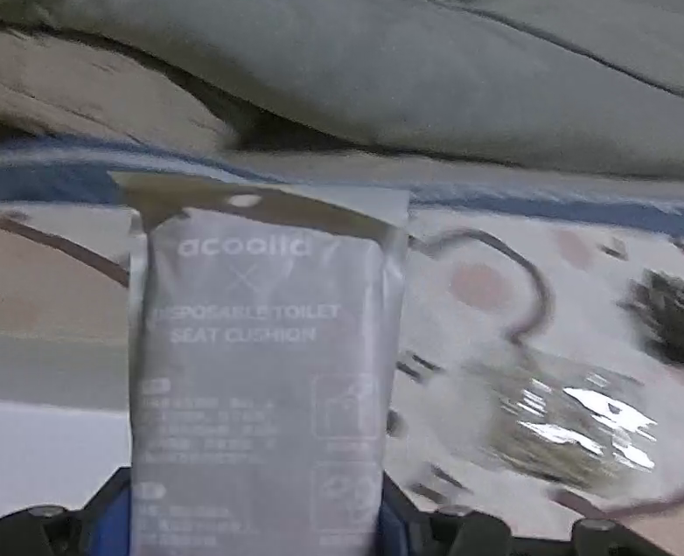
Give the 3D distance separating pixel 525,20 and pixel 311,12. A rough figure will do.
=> Roughly 0.27m in a straight line.
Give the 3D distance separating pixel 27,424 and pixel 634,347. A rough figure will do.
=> Roughly 0.43m in a straight line.
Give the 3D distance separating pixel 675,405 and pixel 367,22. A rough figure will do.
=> Roughly 0.49m in a straight line.
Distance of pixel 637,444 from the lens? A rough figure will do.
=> It's about 0.39m away.
